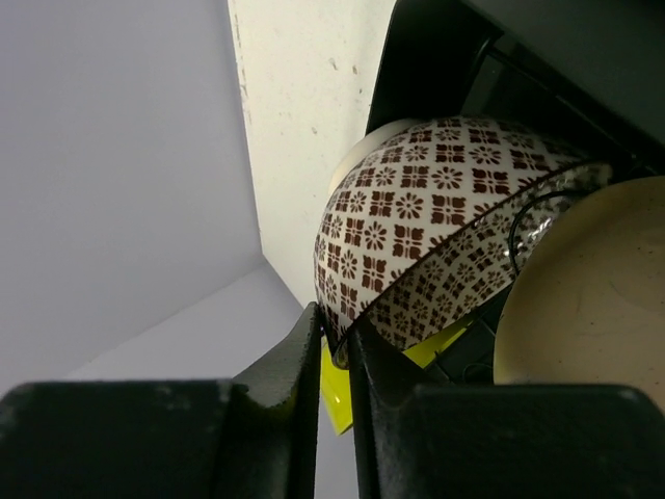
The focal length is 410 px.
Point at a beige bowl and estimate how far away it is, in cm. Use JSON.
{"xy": [583, 321], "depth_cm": 10.1}
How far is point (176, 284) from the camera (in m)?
0.75
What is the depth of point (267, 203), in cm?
64.4
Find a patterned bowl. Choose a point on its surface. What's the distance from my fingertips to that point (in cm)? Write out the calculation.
Where the fingertips would meet: at (336, 305), depth: about 14.9 cm
Patterned bowl: at (451, 174), depth: about 10.5 cm
Ahead = object depth - fingertip depth = 10.5 - 14.9 = -4.4 cm
Right of the fingertips: about 3.0 cm
Down from the fingertips: about -3.9 cm
Total distance = sqrt(ahead^2 + right^2 + down^2) = sqrt((-4.4)^2 + 3.0^2 + (-3.9)^2) = 6.6 cm
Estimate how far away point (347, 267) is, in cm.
11.3
